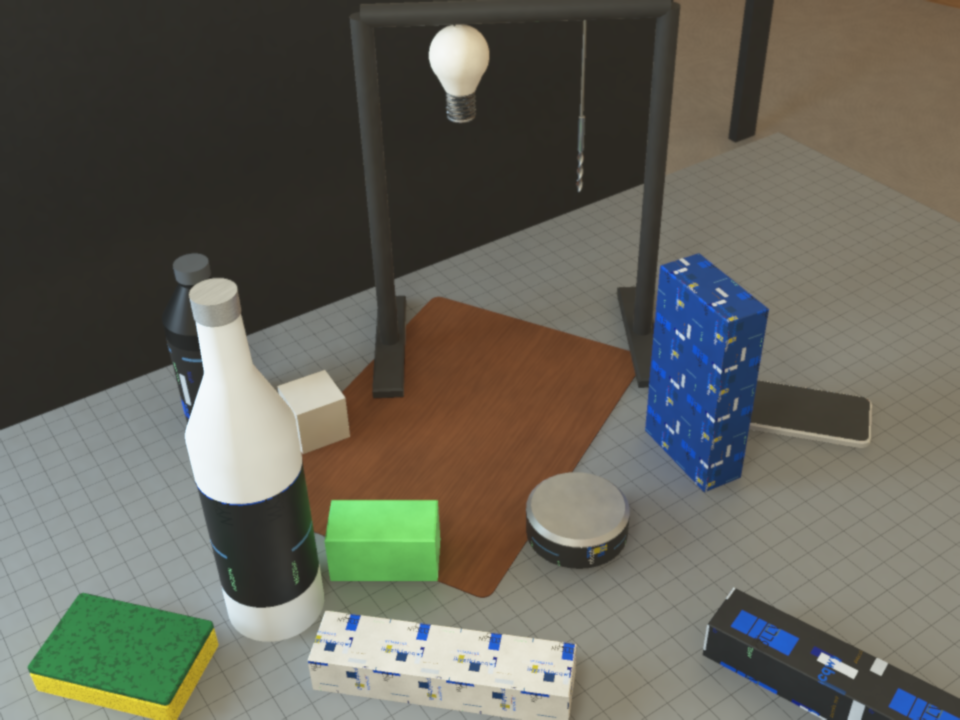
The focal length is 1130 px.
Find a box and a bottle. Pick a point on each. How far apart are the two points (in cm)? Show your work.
Box: at (443, 667), depth: about 80.3 cm
Bottle: at (250, 479), depth: about 76.4 cm
Offset in the image plane: about 18.9 cm
Depth offset = 80.3 - 76.4 = 3.9 cm
Straight-line distance = sqrt(offset in the image plane^2 + depth offset^2) = sqrt(18.9^2 + 3.9^2) = 19.3 cm
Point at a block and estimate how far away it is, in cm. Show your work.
Position in the image: (383, 540)
Edges: (325, 540), (439, 540)
Size in pixels = 439 - 325 = 114 px
True size: about 8.9 cm
Distance = focal length * true size / size in pixels = 1130 * 8.9 / 114 = 88.2 cm
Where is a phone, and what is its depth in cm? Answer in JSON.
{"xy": [812, 414], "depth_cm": 105.1}
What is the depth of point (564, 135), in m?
1.625
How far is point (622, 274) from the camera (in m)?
1.256
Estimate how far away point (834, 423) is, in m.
1.040
